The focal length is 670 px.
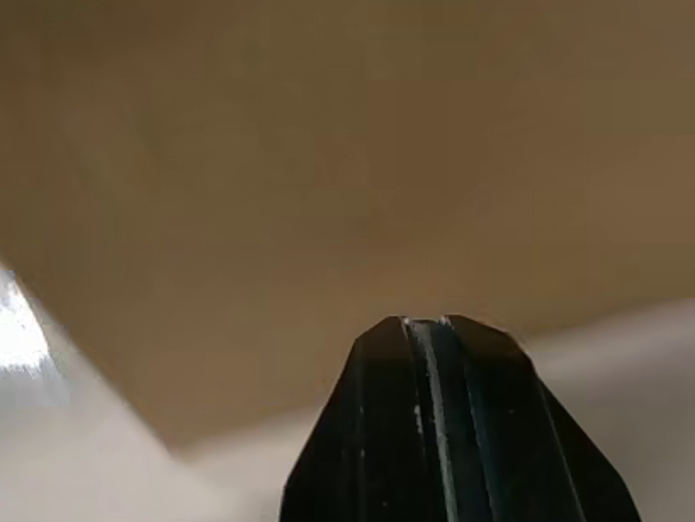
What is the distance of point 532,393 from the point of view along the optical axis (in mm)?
72

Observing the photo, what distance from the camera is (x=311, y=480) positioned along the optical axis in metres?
0.065

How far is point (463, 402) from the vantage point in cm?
6.7

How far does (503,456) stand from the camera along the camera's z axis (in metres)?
0.063

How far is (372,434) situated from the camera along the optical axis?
0.064 meters

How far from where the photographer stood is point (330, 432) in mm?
69

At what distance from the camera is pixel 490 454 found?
0.063 meters
